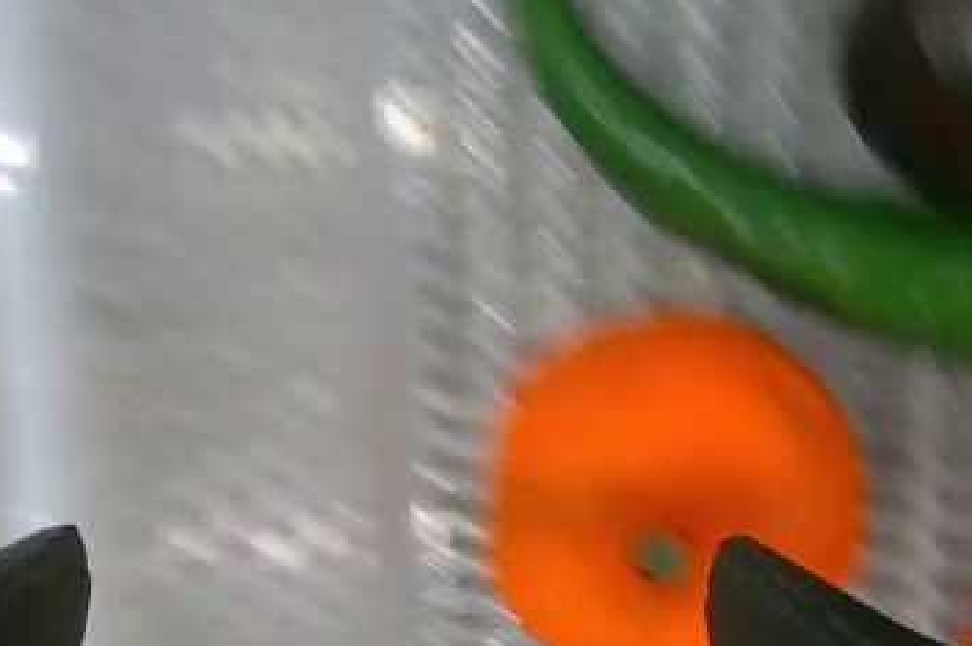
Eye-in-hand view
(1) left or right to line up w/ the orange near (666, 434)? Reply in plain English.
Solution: To bring the tool in line with the orange near (666, 434), nudge it right.
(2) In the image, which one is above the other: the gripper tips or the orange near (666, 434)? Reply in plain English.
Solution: In the image, the orange near (666, 434) is above the gripper tips.
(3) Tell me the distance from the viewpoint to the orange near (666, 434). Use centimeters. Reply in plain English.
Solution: The distance between the lens and the orange near (666, 434) is 18.9 cm.
